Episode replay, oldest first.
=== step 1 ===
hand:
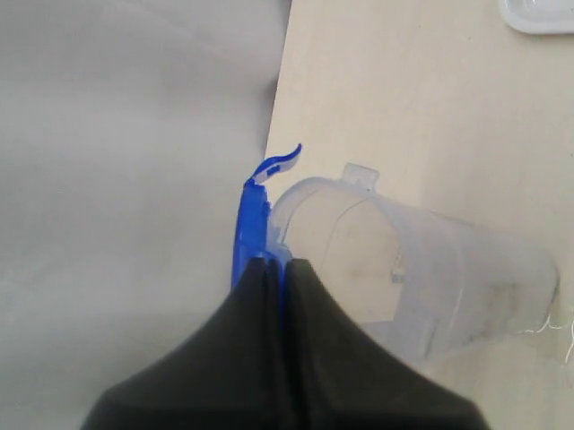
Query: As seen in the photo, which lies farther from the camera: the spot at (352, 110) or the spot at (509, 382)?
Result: the spot at (352, 110)
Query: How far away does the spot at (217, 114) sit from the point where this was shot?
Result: roughly 43.4 centimeters
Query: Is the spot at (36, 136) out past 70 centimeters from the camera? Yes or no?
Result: no
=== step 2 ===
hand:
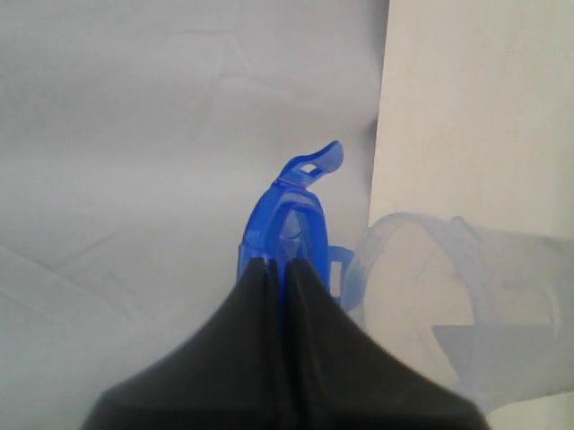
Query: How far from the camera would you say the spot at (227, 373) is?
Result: roughly 6.3 centimeters
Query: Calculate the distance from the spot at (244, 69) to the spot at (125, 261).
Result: roughly 21.0 centimeters
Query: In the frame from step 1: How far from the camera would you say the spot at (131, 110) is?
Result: roughly 37.9 centimeters
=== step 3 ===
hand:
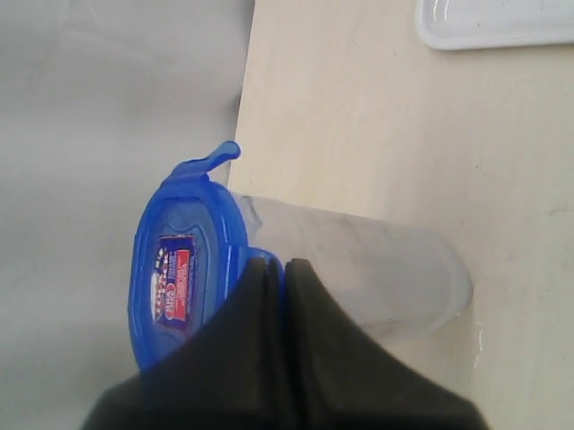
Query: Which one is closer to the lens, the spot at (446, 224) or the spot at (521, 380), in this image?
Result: the spot at (521, 380)
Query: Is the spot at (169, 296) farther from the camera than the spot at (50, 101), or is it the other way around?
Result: the spot at (50, 101)
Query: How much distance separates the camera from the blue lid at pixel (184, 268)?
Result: roughly 16.7 centimeters
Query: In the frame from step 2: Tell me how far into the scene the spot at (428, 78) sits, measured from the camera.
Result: roughly 41.3 centimeters
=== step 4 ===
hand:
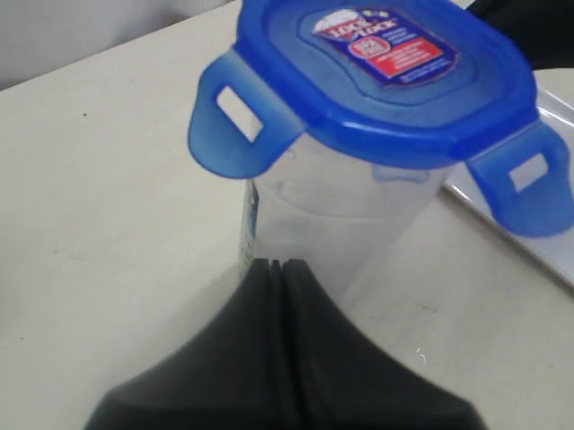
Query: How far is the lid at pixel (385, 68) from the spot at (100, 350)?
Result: roughly 20.2 centimeters
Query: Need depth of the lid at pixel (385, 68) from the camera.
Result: roughly 12.3 centimeters
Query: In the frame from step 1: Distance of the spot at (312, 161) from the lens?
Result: roughly 42.1 centimeters
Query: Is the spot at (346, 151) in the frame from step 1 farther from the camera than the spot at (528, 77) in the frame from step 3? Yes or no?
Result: yes
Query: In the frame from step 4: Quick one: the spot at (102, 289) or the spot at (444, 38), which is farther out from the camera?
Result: the spot at (102, 289)
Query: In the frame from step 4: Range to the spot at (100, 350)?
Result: roughly 23.2 centimeters
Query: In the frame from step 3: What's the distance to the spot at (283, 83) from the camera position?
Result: roughly 42.8 centimeters
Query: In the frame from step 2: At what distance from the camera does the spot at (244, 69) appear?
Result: roughly 42.9 centimeters
